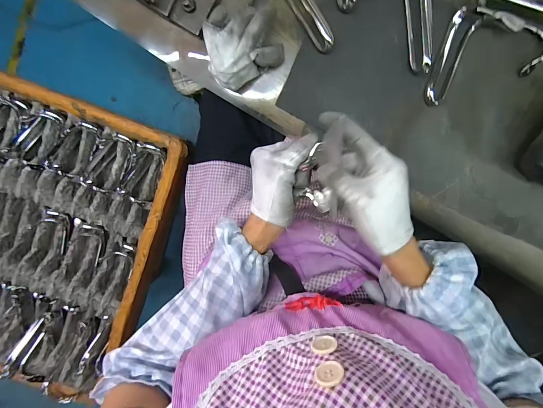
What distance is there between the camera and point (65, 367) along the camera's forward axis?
0.626 m

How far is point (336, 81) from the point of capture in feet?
1.266

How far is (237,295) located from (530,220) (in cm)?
41.4

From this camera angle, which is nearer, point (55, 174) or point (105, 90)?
point (55, 174)

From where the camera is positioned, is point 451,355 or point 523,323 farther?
point 523,323

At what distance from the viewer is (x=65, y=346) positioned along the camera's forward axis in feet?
2.109

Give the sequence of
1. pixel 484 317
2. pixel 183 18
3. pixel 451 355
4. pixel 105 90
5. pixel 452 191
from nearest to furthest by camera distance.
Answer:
pixel 451 355, pixel 484 317, pixel 183 18, pixel 452 191, pixel 105 90

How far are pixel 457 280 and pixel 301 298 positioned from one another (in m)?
0.148

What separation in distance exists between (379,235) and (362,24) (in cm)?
26.6

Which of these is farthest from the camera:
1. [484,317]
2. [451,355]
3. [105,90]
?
[105,90]

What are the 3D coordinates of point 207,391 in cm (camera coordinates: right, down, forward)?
(-4.6, 13.7, 23.2)

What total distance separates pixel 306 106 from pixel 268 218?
175 millimetres

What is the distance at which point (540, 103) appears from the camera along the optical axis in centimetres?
37.9

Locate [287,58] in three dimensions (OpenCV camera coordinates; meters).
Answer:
(0.022, -0.194, 0.391)

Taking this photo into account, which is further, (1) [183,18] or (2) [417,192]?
(2) [417,192]

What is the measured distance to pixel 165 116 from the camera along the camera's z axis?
47.52 inches

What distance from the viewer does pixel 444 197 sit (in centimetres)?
42.0

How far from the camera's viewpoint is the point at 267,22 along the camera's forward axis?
0.338 metres

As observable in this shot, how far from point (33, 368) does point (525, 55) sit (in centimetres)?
98.7

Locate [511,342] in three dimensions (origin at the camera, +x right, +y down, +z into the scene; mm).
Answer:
(282, 160, 356)

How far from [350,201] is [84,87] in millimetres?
1290

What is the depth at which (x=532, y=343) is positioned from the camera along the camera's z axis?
126.5cm

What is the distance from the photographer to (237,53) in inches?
13.30
